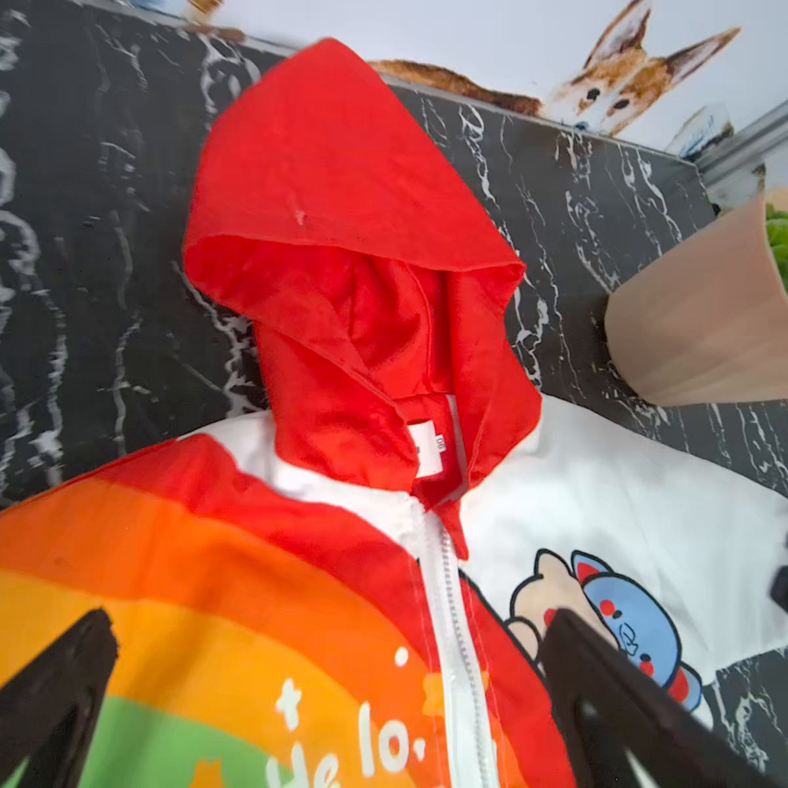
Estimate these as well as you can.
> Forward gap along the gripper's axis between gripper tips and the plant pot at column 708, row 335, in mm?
221
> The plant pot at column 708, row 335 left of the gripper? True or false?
False.
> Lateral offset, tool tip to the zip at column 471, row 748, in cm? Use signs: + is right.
+7.1
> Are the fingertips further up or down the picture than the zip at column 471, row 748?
Up.
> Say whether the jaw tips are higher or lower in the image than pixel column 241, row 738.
Higher.
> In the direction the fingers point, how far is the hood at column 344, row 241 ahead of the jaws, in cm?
18.9
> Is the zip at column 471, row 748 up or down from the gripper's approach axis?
down
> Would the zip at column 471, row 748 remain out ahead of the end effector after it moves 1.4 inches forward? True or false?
True.
